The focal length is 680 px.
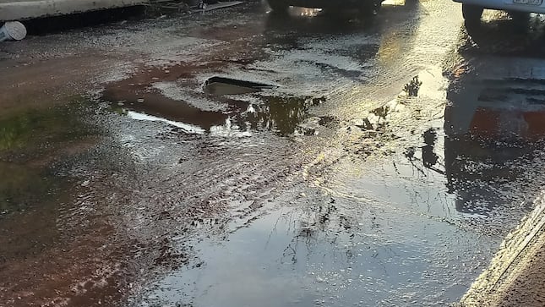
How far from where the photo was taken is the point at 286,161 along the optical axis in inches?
224

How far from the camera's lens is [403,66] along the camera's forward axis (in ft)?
29.2

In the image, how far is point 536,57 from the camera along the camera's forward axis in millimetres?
9781

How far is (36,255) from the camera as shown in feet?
13.5

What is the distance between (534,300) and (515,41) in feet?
25.0

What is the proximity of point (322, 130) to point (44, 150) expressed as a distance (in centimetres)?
252

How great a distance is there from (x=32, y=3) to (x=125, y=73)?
9.43ft

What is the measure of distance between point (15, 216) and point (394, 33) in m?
7.82

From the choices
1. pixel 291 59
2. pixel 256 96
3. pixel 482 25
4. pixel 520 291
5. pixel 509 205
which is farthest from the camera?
pixel 482 25

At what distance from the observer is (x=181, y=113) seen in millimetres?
6730

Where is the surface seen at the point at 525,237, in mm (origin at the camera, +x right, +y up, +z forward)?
(1716, -568, 4655)

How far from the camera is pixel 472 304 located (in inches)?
151

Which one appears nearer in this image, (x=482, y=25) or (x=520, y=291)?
(x=520, y=291)

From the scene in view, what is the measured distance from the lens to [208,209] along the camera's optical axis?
4.81 meters

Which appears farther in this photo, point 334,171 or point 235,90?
point 235,90

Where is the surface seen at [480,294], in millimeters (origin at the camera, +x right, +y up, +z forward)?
(1197, -812, 3946)

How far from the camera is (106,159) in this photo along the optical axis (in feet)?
18.4

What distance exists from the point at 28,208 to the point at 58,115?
6.78ft

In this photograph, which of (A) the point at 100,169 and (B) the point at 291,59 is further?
(B) the point at 291,59

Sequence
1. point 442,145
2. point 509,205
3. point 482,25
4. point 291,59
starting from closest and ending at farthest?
point 509,205, point 442,145, point 291,59, point 482,25

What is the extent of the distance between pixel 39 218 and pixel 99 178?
76 cm

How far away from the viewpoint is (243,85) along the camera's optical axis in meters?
7.77

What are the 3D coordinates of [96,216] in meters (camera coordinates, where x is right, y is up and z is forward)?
(-1.20, -0.43, 4.62)
